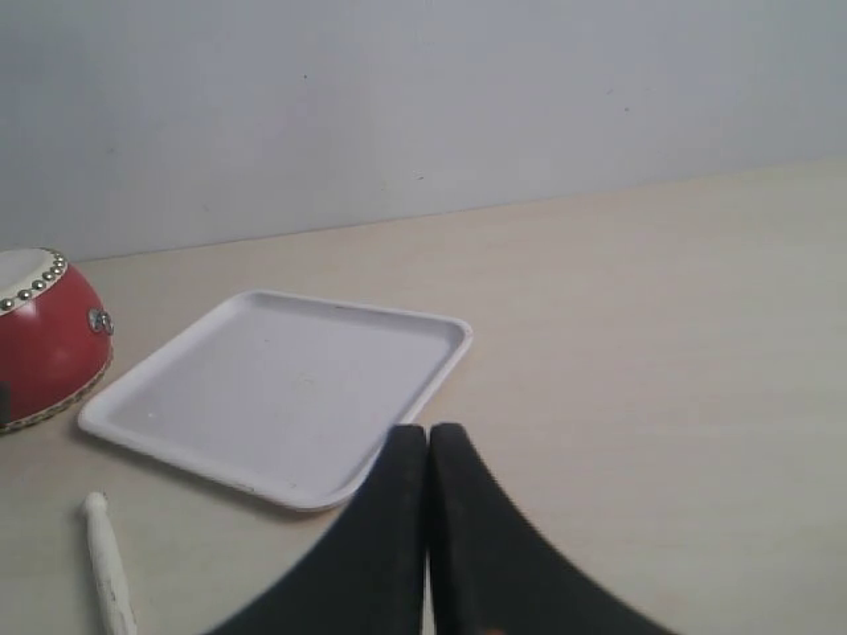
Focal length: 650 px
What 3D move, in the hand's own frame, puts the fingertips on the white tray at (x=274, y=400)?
left 4.2 inches, down 6.7 inches, forward 12.7 inches
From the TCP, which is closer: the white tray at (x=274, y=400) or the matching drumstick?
the matching drumstick
